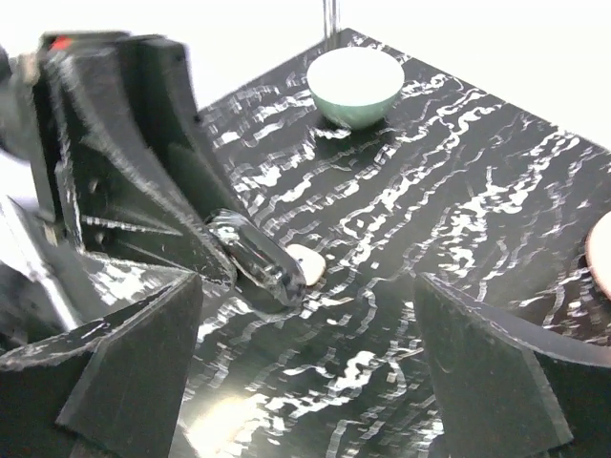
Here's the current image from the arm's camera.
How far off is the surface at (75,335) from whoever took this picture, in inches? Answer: 3.4in
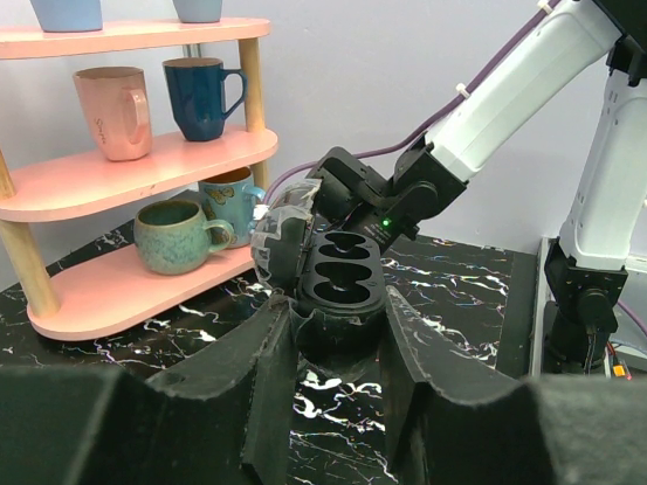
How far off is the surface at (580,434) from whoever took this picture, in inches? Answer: 1.2in
